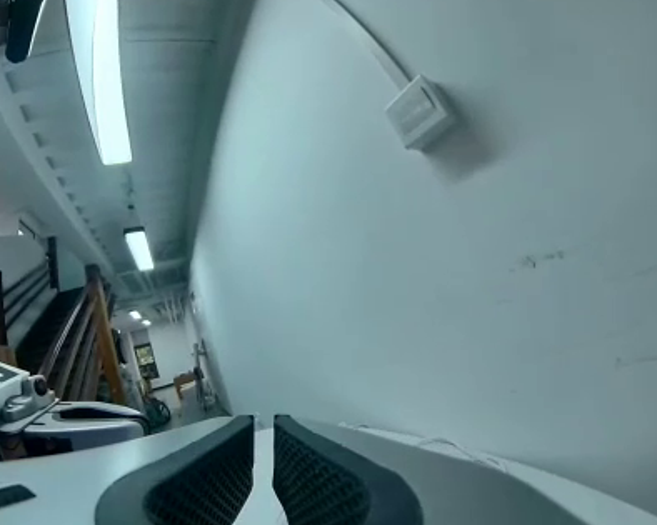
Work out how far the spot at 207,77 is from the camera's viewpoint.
1.236 meters
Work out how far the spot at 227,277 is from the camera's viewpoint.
1.599 meters
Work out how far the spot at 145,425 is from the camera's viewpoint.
0.146 meters
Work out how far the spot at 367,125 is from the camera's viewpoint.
0.501 meters
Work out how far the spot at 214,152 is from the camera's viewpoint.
1.357 meters
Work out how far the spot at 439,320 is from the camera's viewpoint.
0.447 meters
